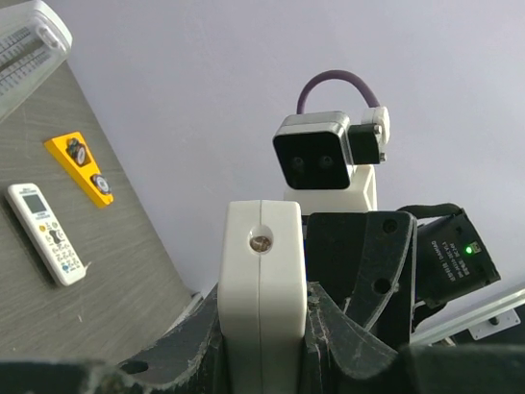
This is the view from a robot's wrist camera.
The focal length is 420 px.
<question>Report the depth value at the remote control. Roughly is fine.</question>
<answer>481 mm</answer>
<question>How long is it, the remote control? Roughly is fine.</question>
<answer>130 mm</answer>
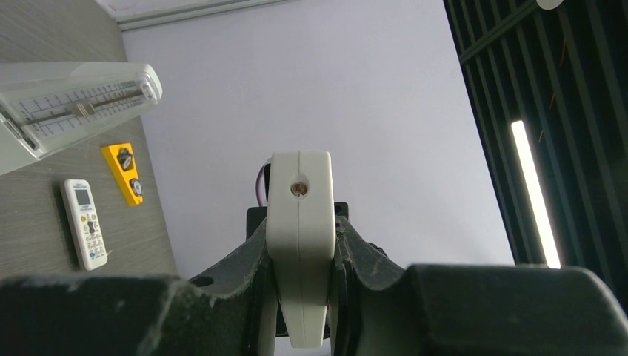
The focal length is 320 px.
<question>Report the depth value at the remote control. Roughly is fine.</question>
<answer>451 mm</answer>
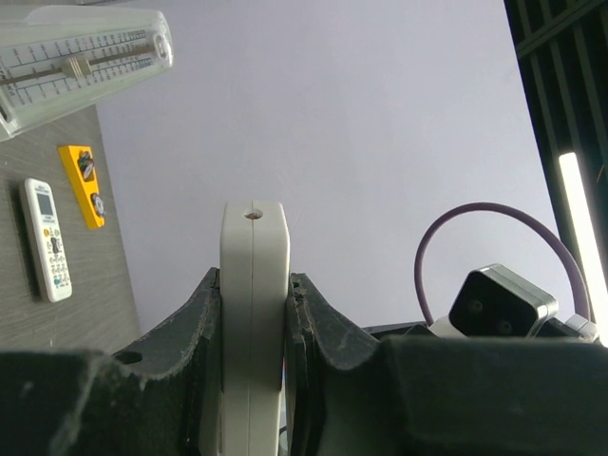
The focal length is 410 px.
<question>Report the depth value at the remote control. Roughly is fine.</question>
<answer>432 mm</answer>
